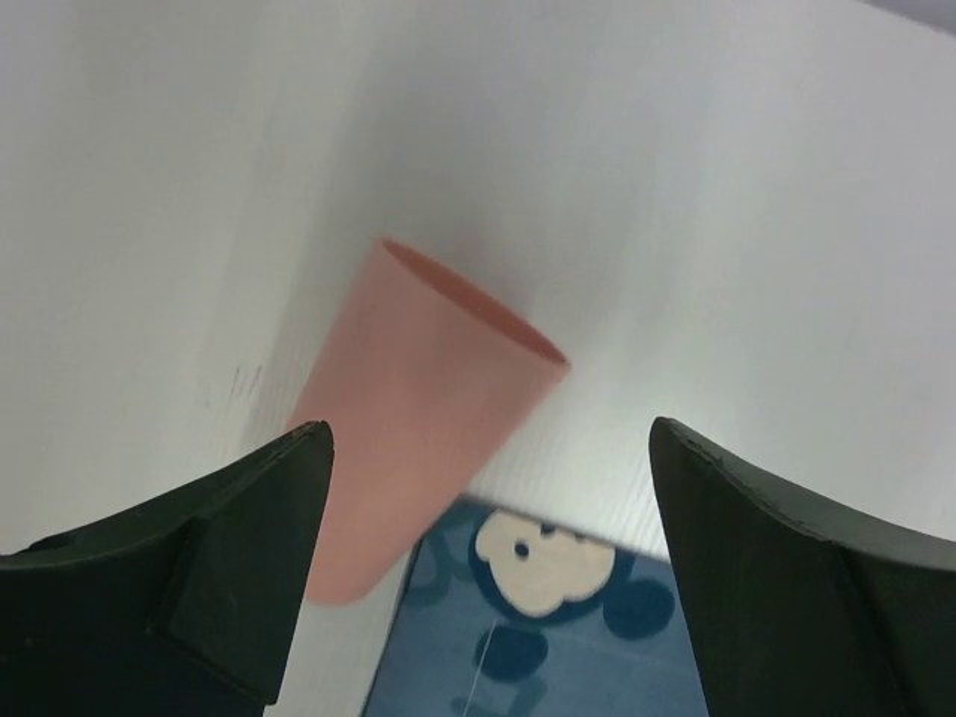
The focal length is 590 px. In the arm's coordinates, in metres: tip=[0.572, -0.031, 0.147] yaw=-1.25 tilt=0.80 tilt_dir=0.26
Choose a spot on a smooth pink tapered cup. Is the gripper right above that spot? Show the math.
Smooth pink tapered cup: pixel (429, 372)
Where the gripper would land: (475, 384)
Offset right in the picture ≈ -0.019 m
Offset up in the picture ≈ 0.010 m
Picture right, in the arm's axes = (cos(yaw), sin(yaw)) = (cos(-1.25), sin(-1.25)) = (0.315, -0.949)
Picture up, in the arm's axes = (-sin(yaw), cos(yaw)) = (0.949, 0.315)
Move = offset right * picture right + offset up * picture up = -0.019 * (0.315, -0.949) + 0.010 * (0.949, 0.315) = (0.004, 0.021) m
Target = tip + move = (0.572, -0.031) + (0.004, 0.021) = (0.576, -0.010) m
Distance to move = sqrt(0.004^2 + 0.021^2) = 0.021 m
Lined up (within 0.02 m)? 0.021 >= 0.02, so no
